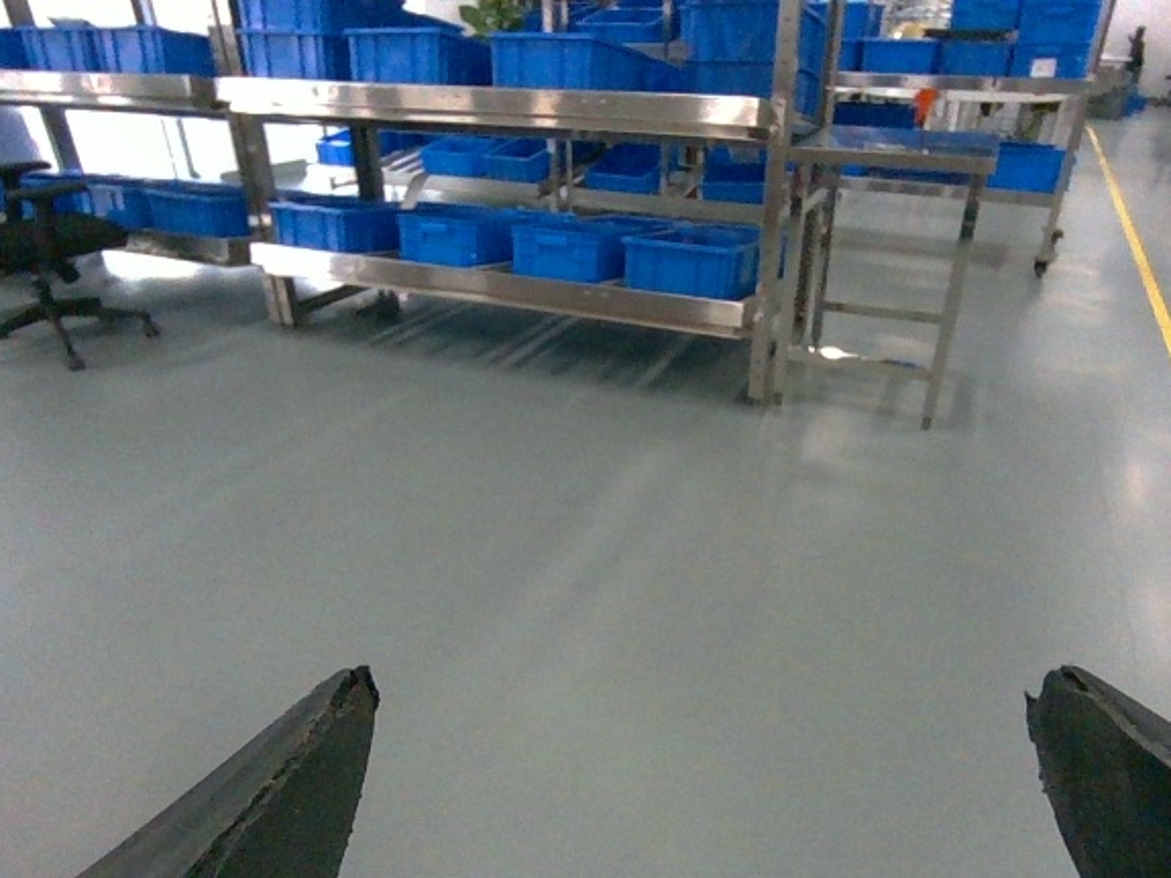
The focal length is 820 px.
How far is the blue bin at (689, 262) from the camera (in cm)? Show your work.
True size ≈ 39.8 cm
Edges: (626, 262), (758, 262)
Apparent size = 758 − 626 = 132 px
Depth = focal length × true size / apparent size = 820 × 39.8 / 132 = 247.2 cm
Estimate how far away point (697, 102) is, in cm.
212.3
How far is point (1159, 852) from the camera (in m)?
0.079
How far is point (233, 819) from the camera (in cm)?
7.2
